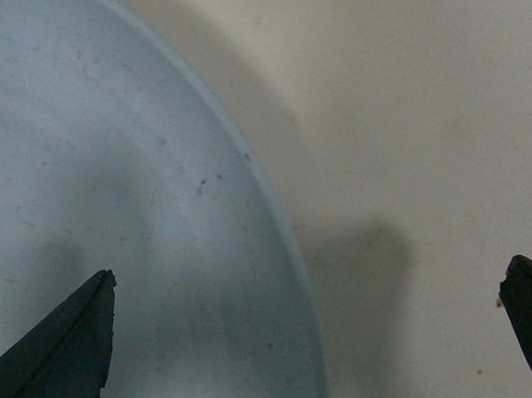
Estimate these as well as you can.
Q1. Estimate how far the blue plate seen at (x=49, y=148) sits to the left or right of the gripper tips. In m, please.
A1. left 0.062 m

Q2. Measured only along the gripper's pointing direction, how far away from the fingertips is the blue plate (m)?
A2. about 0.038 m

Q3. How far should the fingers shift up or down, in the wrist frame, to be in line with the blue plate (m)?
A3. up 0.010 m

